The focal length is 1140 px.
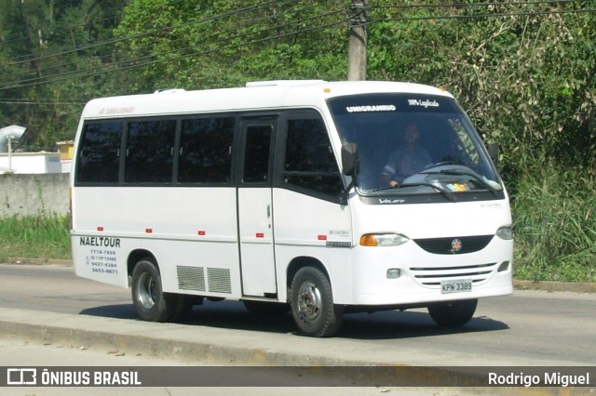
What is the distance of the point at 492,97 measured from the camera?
2284cm

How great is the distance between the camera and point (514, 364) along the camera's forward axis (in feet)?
29.7

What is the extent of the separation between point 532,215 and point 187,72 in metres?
29.2

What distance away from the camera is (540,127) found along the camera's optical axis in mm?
22984

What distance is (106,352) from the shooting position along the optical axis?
11945mm

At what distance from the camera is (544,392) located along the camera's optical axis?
8.18m

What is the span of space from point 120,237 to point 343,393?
6.50 m

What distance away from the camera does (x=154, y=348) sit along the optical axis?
11.5 meters

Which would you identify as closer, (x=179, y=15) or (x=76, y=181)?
(x=76, y=181)

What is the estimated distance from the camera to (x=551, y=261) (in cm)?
1981

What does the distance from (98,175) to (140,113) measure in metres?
1.15

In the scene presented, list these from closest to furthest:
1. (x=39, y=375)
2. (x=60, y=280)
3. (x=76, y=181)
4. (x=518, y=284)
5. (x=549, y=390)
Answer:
(x=549, y=390) < (x=39, y=375) < (x=76, y=181) < (x=518, y=284) < (x=60, y=280)

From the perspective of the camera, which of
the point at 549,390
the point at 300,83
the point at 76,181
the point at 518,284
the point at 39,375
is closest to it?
the point at 549,390

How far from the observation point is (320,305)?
12.0 meters

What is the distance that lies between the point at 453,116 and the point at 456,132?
249mm

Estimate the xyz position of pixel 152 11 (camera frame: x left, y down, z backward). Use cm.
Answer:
(681, -872, -5331)

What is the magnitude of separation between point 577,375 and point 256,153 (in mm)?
5427

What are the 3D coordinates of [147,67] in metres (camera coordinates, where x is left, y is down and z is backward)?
(7.11, -6.18, -53.94)

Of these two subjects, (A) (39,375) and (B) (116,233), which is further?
(B) (116,233)

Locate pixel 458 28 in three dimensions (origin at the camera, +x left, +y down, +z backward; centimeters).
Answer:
(-342, -362, -2428)

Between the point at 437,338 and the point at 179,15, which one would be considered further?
the point at 179,15

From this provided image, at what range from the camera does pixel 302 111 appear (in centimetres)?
1245

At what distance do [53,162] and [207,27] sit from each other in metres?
13.0
